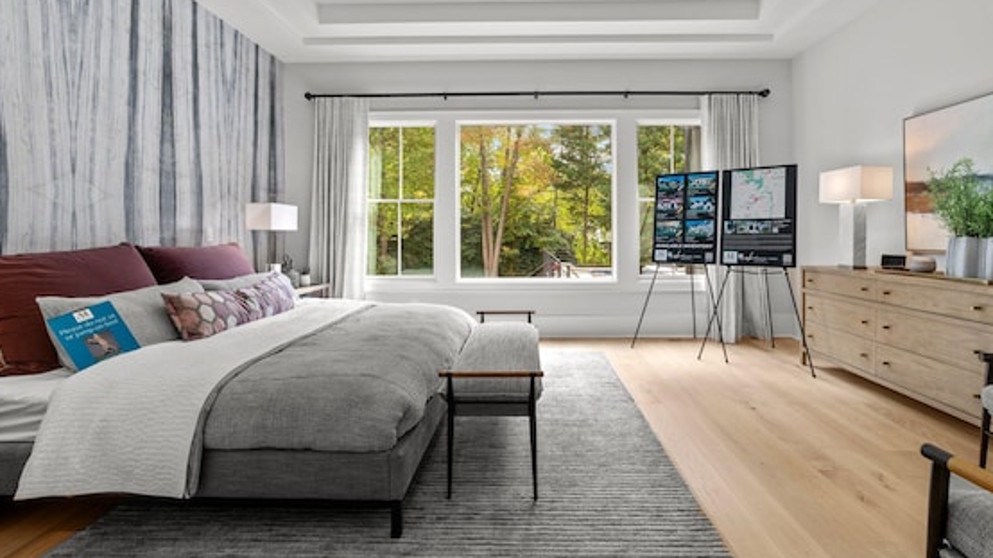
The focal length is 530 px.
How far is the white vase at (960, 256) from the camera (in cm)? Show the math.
Edges: (962, 236), (962, 278)
True size ≈ 22.7 cm
Size in pixels = 278 − 236 = 42 px
Distance from the camera = focal length × true size ÷ size in pixels = 530 × 22.7 ÷ 42 = 286.5 cm
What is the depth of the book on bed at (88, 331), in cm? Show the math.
Edges: (59, 351), (127, 325)
True size ≈ 30.1 cm
Size in pixels = √((127 − 59)² + (351 − 325)²) = 73 px
Distance from the camera = focal length × true size ÷ size in pixels = 530 × 30.1 ÷ 73 = 218.5 cm
